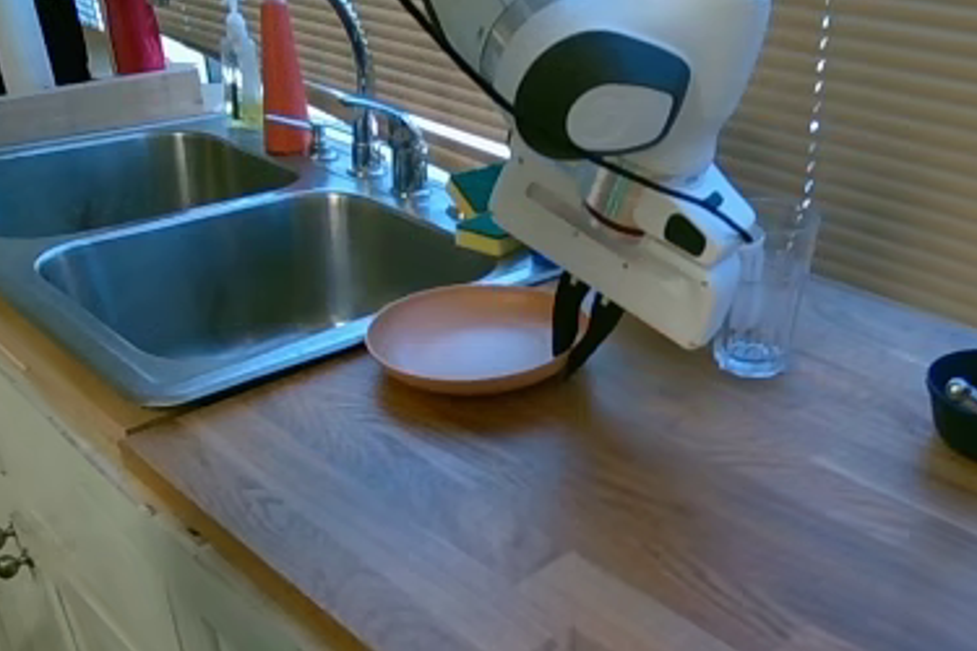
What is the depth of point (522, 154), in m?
0.741
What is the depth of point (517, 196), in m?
0.762
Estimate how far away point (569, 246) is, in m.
0.759
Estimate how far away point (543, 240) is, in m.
0.770
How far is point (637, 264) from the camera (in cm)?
73.5
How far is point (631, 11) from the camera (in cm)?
57.4
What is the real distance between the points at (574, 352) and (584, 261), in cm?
8.7
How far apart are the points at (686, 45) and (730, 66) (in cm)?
3.7
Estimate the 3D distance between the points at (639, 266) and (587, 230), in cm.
4.8
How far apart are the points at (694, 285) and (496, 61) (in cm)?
21.0
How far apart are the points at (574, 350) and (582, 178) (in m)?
0.157
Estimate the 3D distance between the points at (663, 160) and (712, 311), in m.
0.112
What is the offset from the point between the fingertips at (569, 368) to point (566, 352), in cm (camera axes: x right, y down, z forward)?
-0.2, -1.1, -2.1
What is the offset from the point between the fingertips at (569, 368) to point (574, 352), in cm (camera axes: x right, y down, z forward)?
0.4, -1.0, -2.7
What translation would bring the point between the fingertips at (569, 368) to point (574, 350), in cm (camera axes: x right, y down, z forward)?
0.4, -1.2, -2.8
